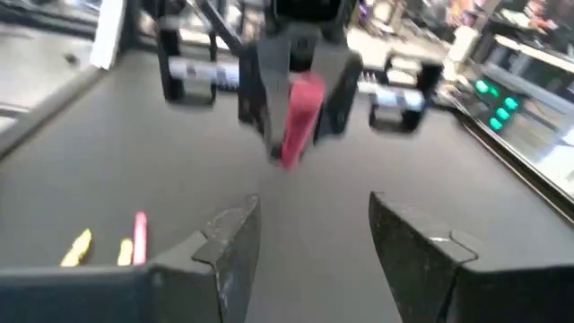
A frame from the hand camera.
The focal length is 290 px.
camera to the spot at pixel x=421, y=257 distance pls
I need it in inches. About 2.8 in
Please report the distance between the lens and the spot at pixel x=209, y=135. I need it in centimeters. About 38.9 cm
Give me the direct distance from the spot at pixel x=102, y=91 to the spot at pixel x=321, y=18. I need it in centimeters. About 37.1 cm
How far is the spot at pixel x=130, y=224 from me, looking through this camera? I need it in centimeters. About 25.3 cm
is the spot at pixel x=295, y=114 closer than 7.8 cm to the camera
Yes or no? No
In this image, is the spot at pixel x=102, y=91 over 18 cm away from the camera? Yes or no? Yes
